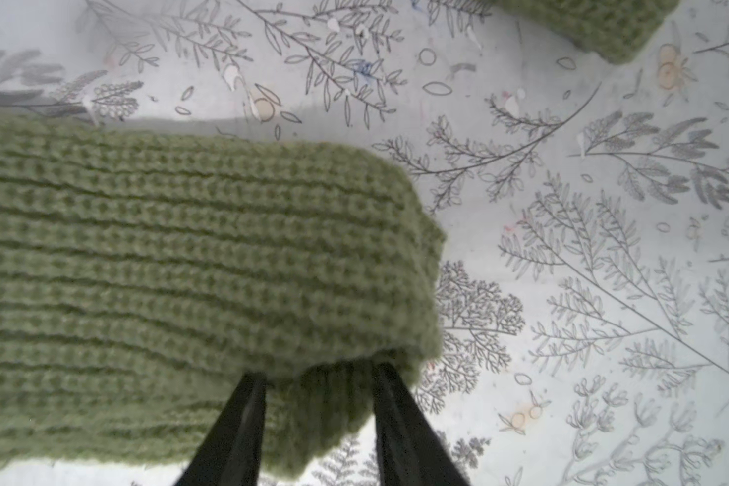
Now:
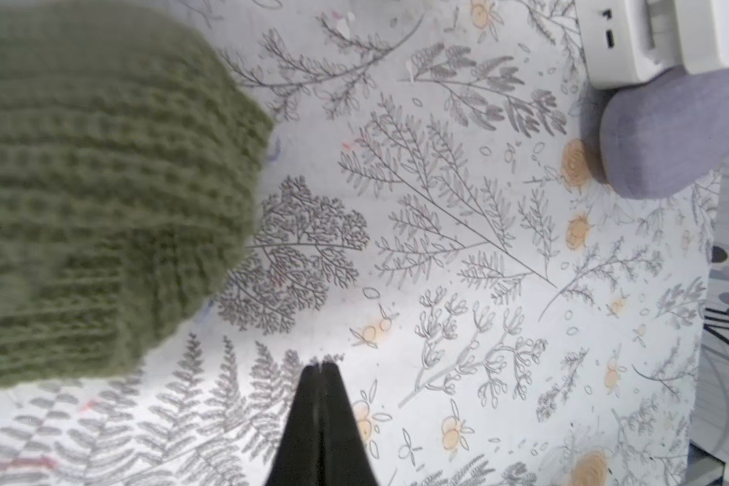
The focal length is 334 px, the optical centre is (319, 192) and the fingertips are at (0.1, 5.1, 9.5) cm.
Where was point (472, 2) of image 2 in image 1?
[660, 61]
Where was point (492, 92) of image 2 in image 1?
[677, 160]
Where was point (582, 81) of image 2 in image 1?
out of view
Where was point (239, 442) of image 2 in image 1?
out of view
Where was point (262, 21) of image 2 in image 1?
[432, 109]
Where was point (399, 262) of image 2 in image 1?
[555, 348]
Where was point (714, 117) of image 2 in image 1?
out of view
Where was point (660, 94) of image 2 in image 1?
out of view
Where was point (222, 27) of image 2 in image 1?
[394, 119]
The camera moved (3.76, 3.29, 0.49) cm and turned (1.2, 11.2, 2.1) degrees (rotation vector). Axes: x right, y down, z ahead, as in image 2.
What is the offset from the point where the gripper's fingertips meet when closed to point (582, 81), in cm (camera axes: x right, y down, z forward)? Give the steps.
Same point in image 1: out of view, so can't triangulate
Depth by eye ≈ 19.5 cm
Right of the camera ≈ 15.4 cm
Down from the camera ≈ -6.1 cm
From the fingertips = (right, down, depth) − fingertips = (15.4, -6.1, 19.5) − (0.1, 5.1, 9.5) = (15.3, -11.2, 10.0) cm
Between the fingers? no
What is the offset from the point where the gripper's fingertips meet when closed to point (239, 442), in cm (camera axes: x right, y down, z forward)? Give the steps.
Same point in image 1: out of view, so can't triangulate
Depth by eye ≈ 13.4 cm
Right of the camera ≈ -3.2 cm
Down from the camera ≈ 9.4 cm
From the fingertips = (right, down, depth) − fingertips = (-3.2, 9.4, 13.4) − (0.1, 5.1, 9.5) = (-3.3, 4.3, 3.9) cm
Between the fingers? no
